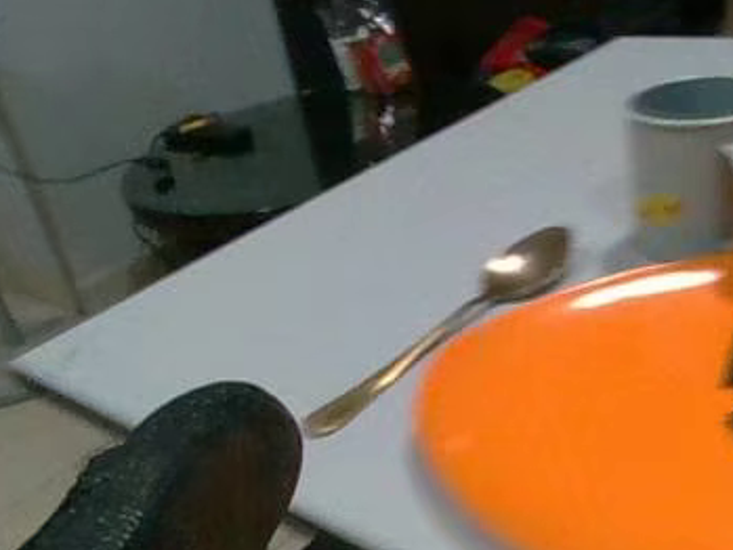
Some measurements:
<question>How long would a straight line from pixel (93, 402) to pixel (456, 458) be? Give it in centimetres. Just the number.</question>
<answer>21.2</answer>
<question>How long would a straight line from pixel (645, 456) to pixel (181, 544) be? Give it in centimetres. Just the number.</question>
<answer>26.5</answer>
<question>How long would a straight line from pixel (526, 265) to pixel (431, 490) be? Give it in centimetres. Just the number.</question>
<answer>16.2</answer>
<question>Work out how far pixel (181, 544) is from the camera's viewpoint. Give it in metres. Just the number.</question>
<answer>0.072</answer>
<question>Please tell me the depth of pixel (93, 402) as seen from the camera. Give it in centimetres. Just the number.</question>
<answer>44.7</answer>
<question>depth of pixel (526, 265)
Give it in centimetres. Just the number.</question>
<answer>44.2</answer>
